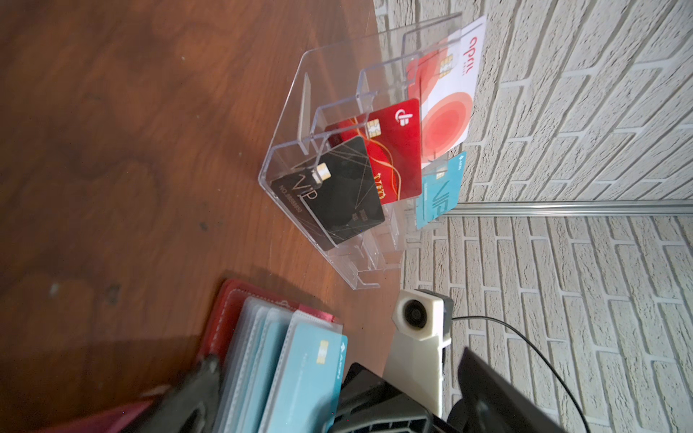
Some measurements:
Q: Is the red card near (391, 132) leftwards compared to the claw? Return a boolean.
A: false
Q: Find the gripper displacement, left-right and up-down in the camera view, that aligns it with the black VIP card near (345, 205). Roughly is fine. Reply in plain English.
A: To face the black VIP card near (345, 205) head-on, the hand should translate 0 inches right and 1 inch up.
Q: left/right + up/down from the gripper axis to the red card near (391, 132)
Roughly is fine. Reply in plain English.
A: To center the red card near (391, 132) on the tool axis, the gripper moves 1 inch right and 3 inches up.
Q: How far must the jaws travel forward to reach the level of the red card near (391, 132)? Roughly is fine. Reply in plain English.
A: The red card near (391, 132) lies ahead of the gripper tips, along the gripper axis, by 4 inches.
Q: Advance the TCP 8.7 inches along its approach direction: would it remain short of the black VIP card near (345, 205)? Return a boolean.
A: false
